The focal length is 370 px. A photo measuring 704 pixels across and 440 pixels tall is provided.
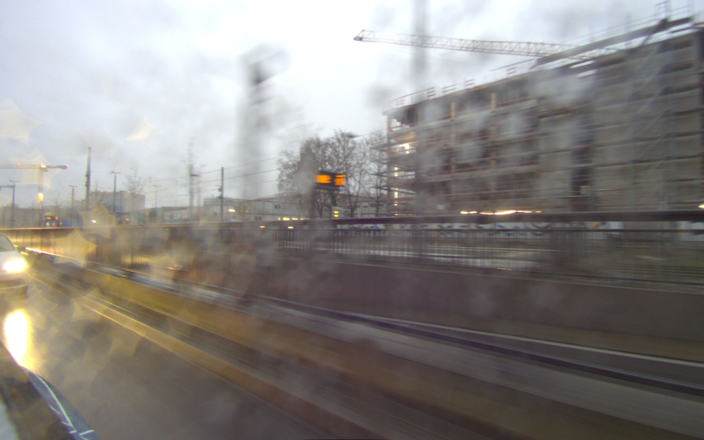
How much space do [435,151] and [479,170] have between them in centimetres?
1014

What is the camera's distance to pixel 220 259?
15658 mm

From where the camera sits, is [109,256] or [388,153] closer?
[109,256]

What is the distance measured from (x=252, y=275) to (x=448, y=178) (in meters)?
40.0

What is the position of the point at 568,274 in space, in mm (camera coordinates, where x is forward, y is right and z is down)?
(7433, 4499, 1100)

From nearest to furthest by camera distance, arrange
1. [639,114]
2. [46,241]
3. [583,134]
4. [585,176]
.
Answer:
1. [639,114]
2. [46,241]
3. [583,134]
4. [585,176]

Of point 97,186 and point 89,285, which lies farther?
point 97,186

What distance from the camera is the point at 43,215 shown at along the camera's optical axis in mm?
55099

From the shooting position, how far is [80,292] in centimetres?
763

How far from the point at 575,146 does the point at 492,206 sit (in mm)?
10957

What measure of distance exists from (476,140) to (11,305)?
46.9 meters

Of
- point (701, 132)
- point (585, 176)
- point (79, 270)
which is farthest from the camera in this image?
point (585, 176)

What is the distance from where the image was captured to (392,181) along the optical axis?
55275 millimetres

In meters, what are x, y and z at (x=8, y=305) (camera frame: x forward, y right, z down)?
(8.74, -8.08, 2.02)

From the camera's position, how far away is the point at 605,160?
37.4 meters

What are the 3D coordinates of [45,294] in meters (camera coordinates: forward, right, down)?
(8.33, -6.86, 1.68)

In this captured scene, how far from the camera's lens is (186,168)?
20977mm

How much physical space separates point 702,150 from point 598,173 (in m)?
7.78

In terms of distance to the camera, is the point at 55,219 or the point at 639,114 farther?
the point at 55,219

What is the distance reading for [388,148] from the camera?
5646 centimetres

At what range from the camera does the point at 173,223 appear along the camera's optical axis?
27809mm

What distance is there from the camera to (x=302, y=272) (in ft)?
39.8

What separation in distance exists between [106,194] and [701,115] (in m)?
55.2
